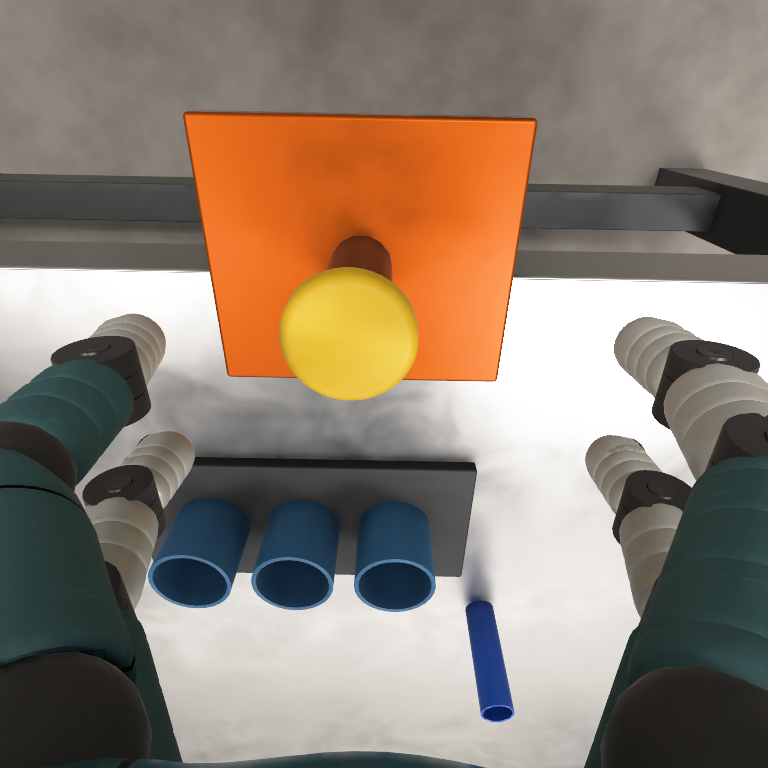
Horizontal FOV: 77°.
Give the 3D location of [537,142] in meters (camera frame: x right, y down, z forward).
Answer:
(0.301, -0.474, 0.944)

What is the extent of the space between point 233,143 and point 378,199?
0.062 metres

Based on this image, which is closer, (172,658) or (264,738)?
(172,658)

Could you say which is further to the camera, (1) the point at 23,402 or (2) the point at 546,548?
(2) the point at 546,548

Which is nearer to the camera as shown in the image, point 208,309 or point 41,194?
point 208,309

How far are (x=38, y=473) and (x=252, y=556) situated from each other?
294 millimetres

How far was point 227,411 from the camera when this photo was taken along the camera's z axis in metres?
0.286

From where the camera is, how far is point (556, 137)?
0.939 meters

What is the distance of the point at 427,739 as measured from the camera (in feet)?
1.606

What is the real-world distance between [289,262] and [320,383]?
0.086 m

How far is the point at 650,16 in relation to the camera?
842 millimetres

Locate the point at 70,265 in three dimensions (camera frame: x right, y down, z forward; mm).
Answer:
(-159, -60, 244)

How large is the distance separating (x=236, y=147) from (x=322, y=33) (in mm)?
852

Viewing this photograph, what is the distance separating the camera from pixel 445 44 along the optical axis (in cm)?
86.5

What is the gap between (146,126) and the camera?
3.072 feet

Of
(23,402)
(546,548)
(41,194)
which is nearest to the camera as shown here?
(23,402)

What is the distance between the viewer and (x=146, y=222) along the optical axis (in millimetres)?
1029

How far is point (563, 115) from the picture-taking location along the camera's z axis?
920 mm

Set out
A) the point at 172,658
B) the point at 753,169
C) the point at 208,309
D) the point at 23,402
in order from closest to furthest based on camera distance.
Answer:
the point at 23,402, the point at 208,309, the point at 172,658, the point at 753,169

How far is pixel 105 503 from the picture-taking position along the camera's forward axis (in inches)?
4.48

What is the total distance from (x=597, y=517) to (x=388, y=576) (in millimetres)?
147

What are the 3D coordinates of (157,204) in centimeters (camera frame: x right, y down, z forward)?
(-37.7, -29.8, 80.0)

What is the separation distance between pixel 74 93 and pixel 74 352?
1.102 meters
